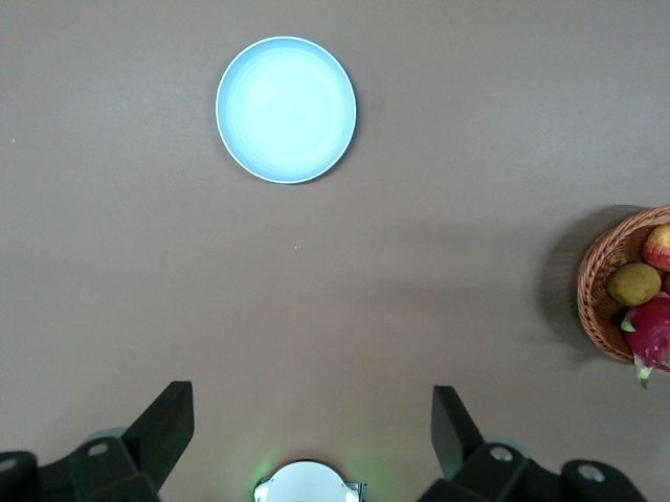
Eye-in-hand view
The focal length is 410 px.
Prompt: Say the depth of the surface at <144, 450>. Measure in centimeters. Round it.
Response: Around 11 centimeters

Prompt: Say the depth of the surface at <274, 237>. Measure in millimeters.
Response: Around 635 millimeters

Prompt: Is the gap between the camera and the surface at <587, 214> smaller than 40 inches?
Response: Yes

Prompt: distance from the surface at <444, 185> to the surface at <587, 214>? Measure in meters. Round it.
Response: Around 0.23 meters

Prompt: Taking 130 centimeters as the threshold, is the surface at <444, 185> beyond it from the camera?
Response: No

